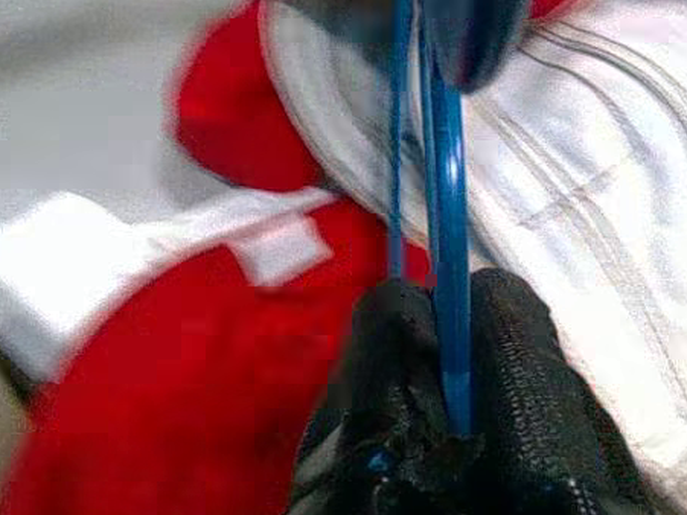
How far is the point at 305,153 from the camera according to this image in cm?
27.1

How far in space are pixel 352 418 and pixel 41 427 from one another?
0.149 meters

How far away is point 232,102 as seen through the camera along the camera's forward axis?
11.09 inches

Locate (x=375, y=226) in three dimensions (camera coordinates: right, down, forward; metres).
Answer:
(0.012, -0.012, 0.231)

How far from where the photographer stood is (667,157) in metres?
0.197

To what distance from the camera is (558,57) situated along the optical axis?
0.761 ft

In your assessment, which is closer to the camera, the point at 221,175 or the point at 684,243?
the point at 684,243

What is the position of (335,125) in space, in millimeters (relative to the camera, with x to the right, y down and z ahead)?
(-3, -53, 252)

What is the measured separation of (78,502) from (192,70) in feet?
0.654

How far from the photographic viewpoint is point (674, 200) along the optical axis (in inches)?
7.62

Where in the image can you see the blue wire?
(444, 247)

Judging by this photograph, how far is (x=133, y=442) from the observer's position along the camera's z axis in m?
0.179

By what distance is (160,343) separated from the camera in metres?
0.196

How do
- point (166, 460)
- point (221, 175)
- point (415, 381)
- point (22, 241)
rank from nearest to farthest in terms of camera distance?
1. point (415, 381)
2. point (166, 460)
3. point (22, 241)
4. point (221, 175)

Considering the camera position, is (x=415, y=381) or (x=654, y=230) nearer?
(x=415, y=381)

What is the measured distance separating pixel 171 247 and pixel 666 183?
0.587 ft

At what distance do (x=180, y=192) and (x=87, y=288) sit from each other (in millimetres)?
82

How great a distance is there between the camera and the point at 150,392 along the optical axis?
0.187 metres
